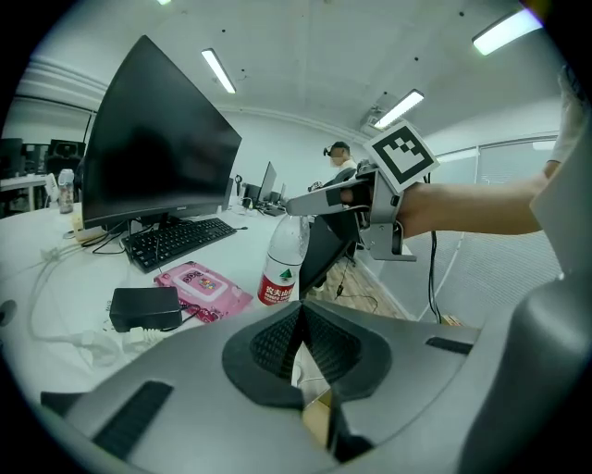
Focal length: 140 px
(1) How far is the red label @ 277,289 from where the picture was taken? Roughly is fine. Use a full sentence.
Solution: The scene depth at the red label @ 277,289 is 0.2 meters.
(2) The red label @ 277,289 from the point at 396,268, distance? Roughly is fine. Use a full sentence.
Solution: The segment joining the red label @ 277,289 and the point at 396,268 has a length of 2.5 meters.
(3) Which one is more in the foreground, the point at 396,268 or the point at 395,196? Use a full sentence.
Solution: When the point at 396,268 and the point at 395,196 are compared by distance to the camera, the closer is the point at 395,196.
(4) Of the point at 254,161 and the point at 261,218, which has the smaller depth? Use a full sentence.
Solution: The point at 254,161 and the point at 261,218 differ in depth, and the closer of them is the point at 261,218.
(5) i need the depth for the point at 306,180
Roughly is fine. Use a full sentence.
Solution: From the lens, the point at 306,180 is about 3.3 meters away.
